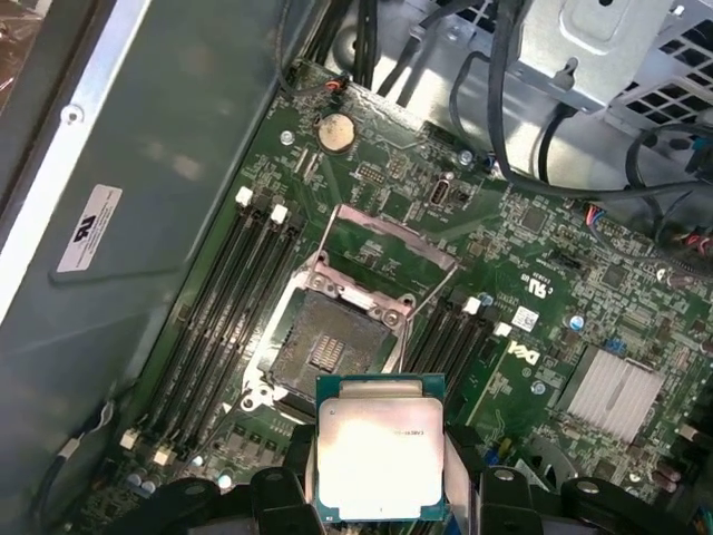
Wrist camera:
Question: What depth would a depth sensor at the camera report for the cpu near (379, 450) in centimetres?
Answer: 14.8 cm

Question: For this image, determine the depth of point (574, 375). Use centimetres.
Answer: 25.7 cm

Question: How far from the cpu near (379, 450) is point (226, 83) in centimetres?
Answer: 15.5 cm

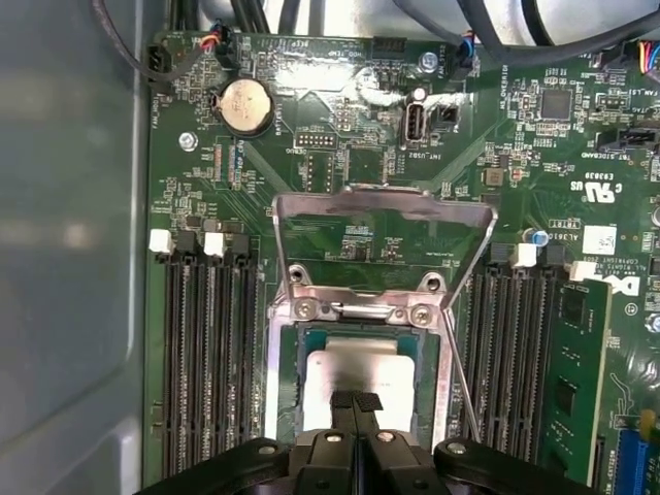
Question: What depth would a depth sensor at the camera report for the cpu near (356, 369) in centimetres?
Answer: 16.3 cm

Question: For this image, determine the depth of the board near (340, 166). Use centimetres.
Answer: 16.5 cm

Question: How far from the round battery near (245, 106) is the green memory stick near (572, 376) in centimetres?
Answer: 16.0 cm

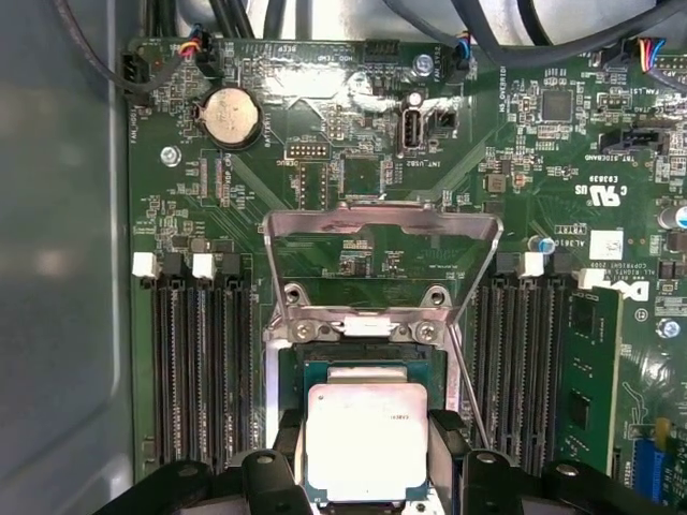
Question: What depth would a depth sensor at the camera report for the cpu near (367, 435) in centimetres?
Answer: 14.9 cm

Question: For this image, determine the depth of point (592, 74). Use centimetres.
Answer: 16.1 cm

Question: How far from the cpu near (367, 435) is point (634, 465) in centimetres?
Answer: 11.5 cm

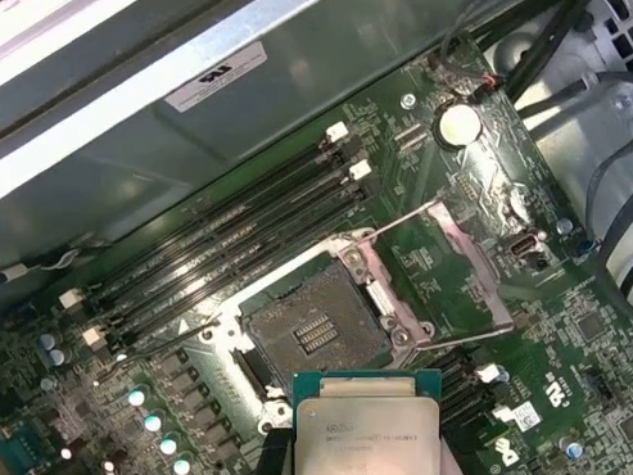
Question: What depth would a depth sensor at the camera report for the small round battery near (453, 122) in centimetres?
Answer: 24.8 cm

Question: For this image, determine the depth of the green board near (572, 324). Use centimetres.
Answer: 25.4 cm

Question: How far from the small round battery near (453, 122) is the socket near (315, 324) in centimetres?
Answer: 12.1 cm

